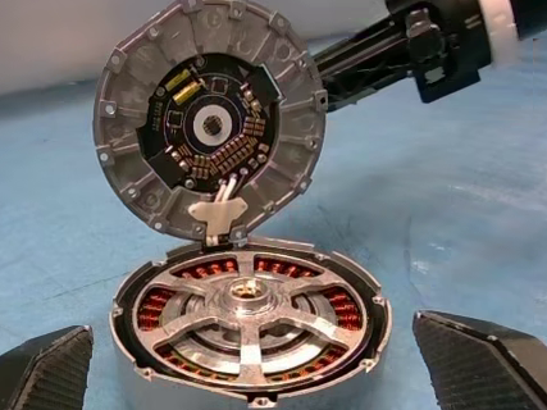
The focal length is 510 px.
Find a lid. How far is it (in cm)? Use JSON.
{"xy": [212, 100], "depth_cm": 19.2}
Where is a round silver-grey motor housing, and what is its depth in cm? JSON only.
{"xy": [251, 346], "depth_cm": 15.8}
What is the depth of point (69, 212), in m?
0.315
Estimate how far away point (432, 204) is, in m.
0.294
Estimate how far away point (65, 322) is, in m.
0.226
